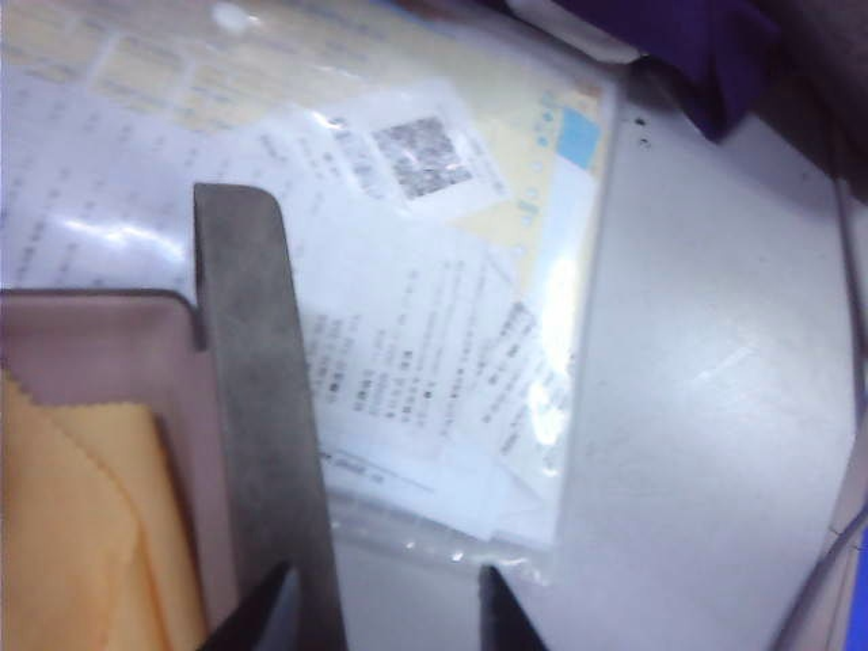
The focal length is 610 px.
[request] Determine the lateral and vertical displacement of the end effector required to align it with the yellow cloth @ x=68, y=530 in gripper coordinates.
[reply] 3.3 inches to the left, then 1.4 inches down
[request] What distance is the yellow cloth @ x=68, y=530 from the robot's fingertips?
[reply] 3.9 inches
